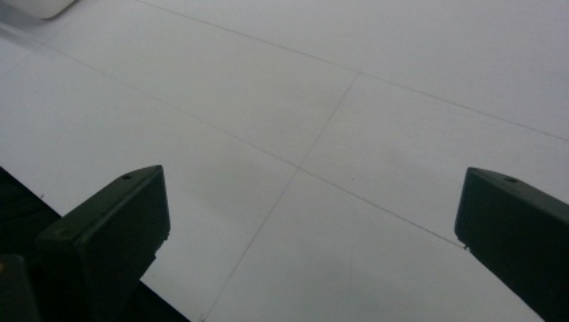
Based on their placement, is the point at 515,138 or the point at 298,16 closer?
the point at 515,138

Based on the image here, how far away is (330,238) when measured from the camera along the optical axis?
0.170m

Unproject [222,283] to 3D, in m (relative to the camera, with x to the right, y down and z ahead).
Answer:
(-0.036, 0.071, 0.167)

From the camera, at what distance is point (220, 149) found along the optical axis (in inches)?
8.24

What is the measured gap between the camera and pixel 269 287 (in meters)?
0.163

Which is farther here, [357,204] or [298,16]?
[298,16]

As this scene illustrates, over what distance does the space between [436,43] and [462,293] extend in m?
0.180

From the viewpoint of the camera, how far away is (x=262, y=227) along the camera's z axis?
17.9 cm

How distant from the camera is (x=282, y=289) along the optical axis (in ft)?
0.529

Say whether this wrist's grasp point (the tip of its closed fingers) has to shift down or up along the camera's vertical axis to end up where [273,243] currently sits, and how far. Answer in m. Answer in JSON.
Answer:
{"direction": "down", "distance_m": 0.043}

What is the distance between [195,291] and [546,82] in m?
0.265

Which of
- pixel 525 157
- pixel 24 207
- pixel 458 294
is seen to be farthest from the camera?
pixel 24 207

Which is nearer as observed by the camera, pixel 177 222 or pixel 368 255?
pixel 368 255

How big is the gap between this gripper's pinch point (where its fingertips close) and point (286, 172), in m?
0.082

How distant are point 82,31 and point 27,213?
0.196 m

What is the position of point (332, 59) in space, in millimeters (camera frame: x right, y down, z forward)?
(39, -81, 234)

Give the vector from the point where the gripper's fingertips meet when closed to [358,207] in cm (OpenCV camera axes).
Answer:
(3.6, 2.2, 6.4)

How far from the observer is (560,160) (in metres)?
0.172

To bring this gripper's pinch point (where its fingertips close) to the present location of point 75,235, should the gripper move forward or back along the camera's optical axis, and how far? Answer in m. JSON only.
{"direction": "back", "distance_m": 0.055}

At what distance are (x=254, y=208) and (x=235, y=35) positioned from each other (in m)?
0.165

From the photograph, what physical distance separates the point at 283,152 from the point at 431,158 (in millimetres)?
95

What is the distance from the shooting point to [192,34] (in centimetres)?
27.3

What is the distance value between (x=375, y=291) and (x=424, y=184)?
0.231 feet

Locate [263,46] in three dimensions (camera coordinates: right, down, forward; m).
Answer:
(-0.018, -0.099, 0.252)

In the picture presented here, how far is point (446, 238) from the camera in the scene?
0.161m

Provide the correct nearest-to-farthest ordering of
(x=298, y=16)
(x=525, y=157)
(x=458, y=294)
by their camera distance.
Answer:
(x=458, y=294), (x=525, y=157), (x=298, y=16)

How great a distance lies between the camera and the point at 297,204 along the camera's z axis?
0.599 feet
